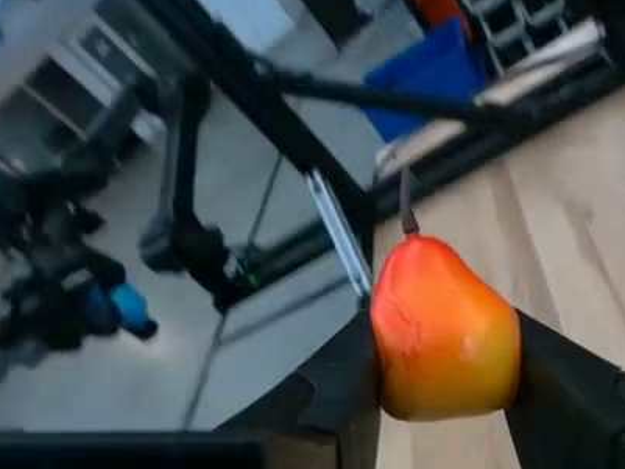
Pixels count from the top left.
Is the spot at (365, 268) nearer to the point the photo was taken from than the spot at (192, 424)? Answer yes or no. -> Yes.
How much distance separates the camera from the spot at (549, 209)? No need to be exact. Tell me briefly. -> It's about 45 centimeters away.
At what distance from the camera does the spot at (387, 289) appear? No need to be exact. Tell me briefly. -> Somewhere near 9 centimeters.
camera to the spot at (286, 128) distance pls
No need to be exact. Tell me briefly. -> 57 centimeters from the camera.
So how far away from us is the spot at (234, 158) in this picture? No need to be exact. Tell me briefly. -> Its depth is about 432 centimeters.
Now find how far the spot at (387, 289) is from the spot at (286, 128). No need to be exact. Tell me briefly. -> It comes to 49 centimeters.
